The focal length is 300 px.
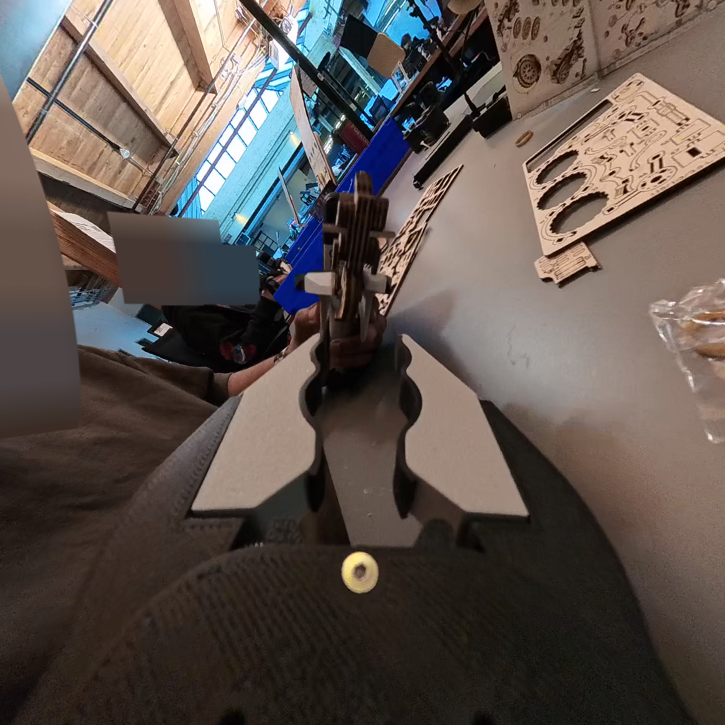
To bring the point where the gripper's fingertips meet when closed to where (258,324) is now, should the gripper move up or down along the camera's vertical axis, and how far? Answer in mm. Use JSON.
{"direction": "up", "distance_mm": 134}

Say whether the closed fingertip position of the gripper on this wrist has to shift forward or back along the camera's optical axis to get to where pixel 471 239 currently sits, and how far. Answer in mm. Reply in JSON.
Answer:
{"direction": "forward", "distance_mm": 159}

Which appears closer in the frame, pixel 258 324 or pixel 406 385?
pixel 406 385

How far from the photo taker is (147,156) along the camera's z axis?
4.996 meters

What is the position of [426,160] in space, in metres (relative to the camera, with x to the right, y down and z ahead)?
(0.123, -0.390, 0.587)

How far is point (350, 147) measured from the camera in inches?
45.47

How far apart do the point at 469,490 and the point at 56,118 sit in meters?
5.300

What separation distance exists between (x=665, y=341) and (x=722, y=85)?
0.566 ft

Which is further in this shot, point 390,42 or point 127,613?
point 390,42

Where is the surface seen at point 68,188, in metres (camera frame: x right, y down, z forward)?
(-3.755, -2.226, 3.885)

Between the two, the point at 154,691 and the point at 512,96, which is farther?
the point at 512,96

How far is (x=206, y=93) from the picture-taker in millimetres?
4933

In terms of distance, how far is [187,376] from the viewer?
1.403ft

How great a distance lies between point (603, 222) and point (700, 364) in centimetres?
10.8

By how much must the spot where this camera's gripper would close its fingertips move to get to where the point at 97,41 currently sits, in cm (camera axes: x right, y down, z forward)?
(-270.5, -326.9, 295.8)

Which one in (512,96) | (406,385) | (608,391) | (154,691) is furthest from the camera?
(512,96)

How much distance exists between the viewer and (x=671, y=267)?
140mm

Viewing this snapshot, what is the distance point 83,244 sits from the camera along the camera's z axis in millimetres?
1672

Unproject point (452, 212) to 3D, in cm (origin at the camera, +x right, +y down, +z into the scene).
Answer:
(11.6, -19.5, 39.5)

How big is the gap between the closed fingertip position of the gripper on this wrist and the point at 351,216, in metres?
0.065

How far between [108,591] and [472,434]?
80 millimetres

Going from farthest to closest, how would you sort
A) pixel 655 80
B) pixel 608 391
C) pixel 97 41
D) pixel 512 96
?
pixel 97 41, pixel 512 96, pixel 655 80, pixel 608 391

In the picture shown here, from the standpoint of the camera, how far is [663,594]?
3.57 inches

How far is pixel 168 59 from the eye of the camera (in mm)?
4164

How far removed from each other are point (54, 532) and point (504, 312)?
31.6cm

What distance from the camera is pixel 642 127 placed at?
0.200m

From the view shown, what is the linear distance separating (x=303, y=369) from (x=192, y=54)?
269.12 inches
